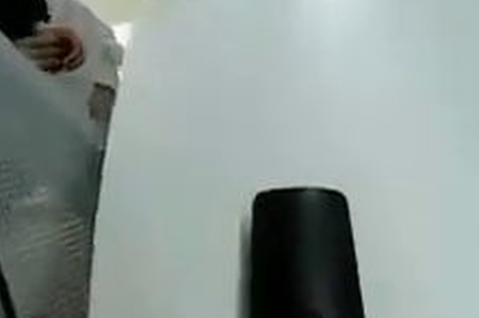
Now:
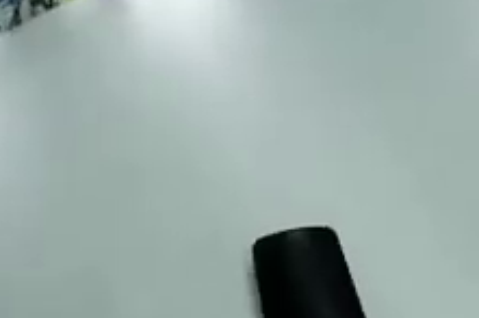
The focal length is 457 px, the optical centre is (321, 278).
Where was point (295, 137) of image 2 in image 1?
out of view
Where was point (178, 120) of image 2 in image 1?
out of view
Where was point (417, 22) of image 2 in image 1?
out of view
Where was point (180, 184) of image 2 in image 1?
out of view
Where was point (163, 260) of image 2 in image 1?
out of view
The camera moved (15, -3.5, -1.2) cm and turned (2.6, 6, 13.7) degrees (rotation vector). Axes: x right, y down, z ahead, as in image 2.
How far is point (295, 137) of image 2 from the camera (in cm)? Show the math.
Match in image 1: out of view, so can't triangulate
Depth by eye ~ 25.1 cm
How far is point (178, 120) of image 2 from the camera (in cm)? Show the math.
Match in image 1: out of view, so can't triangulate
Depth by eye ~ 27.6 cm
